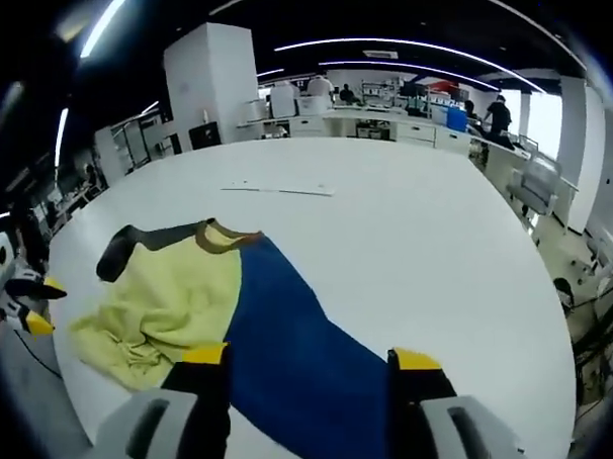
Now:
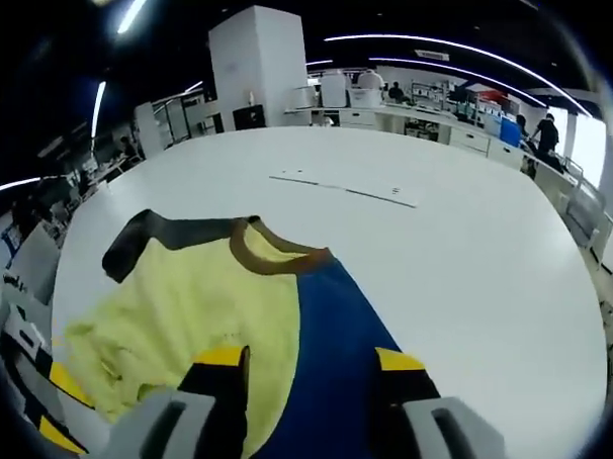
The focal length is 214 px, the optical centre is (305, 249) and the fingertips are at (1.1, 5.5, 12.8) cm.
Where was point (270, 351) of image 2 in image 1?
[228, 301]
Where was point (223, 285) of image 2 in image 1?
[193, 264]
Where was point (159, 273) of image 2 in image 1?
[147, 267]
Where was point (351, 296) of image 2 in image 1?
[277, 260]
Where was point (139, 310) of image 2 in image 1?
[136, 297]
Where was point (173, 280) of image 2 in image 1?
[158, 271]
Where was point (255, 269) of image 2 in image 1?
[214, 251]
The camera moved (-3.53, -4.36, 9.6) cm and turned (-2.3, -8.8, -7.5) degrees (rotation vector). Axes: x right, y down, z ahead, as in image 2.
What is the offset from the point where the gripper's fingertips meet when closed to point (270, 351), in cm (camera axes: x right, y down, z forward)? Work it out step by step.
Match in image 1: (228, 301)
Lens distortion: too large to triangulate
Depth by eye ≈ 14.6 cm
Right of the camera ≈ -2.6 cm
Down from the camera ≈ 7.7 cm
From the fingertips = (right, down, depth) - fingertips = (-2.6, 7.7, 14.6) - (1.1, 5.5, 12.8) = (-3.7, 2.2, 1.8) cm
Between the fingers? no
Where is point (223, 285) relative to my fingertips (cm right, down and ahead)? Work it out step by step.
Match in image 1: (193, 264)
Lens distortion: small
Corrected for the turn = (193, 264) rotated by (2.3, 8.8, 7.5) degrees = (232, 243)
Parallax in y = 243 - 285 = -42 px
Pixels from centre = 243 - 249 = -6 px
Depth = (focal length × move down - pixels from centre × move ahead) / parallax = (214 × (-4.36) - (-6) × 9.6) / (-42) = (-933.04 - (-57.6)) / (-42) = -875.44 / (-42) = 20.8 cm
Right of the camera ≈ -8.6 cm
Down from the camera ≈ 3.8 cm
From the fingertips = (right, down, depth) - fingertips = (-8.6, 3.8, 20.8) - (1.1, 5.5, 12.8) = (-9.7, -1.7, 8.0) cm
Between the fingers? no
